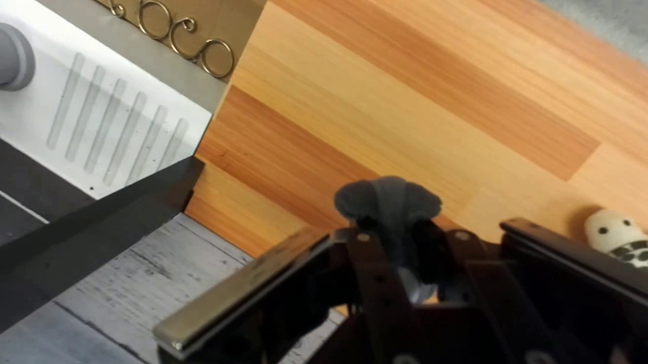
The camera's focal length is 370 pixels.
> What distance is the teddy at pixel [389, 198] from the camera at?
Roughly 15.6 cm from the viewpoint.
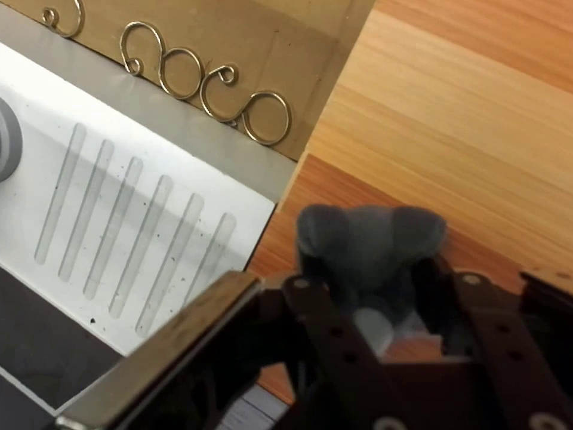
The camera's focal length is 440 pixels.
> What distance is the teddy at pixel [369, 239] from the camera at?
Roughly 14.5 cm from the viewpoint.
